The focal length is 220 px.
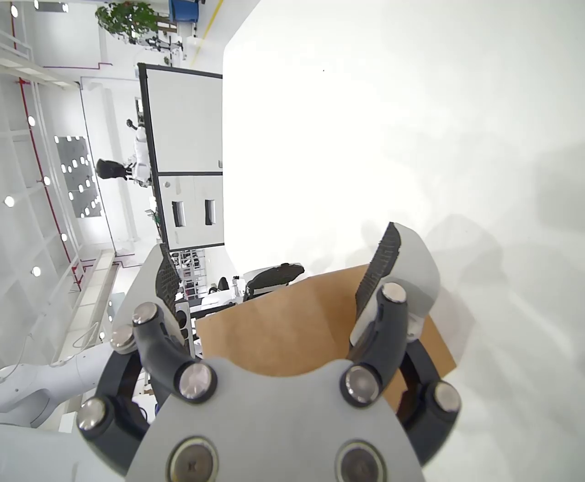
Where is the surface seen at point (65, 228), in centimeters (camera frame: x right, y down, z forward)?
(-527.3, -11.2, 501.2)

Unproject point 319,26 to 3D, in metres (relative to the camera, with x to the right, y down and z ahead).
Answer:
(0.037, -0.215, 0.212)

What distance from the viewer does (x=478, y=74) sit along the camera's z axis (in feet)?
0.341

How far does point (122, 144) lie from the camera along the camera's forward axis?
506.7cm

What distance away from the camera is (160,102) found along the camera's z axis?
756 millimetres

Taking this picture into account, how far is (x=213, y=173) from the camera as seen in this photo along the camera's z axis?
0.938 meters

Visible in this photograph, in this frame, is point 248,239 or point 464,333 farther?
point 248,239

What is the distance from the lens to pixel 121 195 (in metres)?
5.138

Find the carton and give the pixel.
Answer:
(284, 328)

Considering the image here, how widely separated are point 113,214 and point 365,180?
670.1 centimetres

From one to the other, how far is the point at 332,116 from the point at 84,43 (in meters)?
6.972

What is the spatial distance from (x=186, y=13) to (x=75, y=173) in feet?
13.905

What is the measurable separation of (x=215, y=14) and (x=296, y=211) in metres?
4.329

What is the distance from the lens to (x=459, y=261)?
0.126 m

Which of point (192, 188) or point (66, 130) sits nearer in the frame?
point (192, 188)

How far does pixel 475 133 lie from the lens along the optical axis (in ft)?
0.361

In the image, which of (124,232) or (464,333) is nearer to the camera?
(464,333)

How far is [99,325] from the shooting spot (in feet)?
15.425
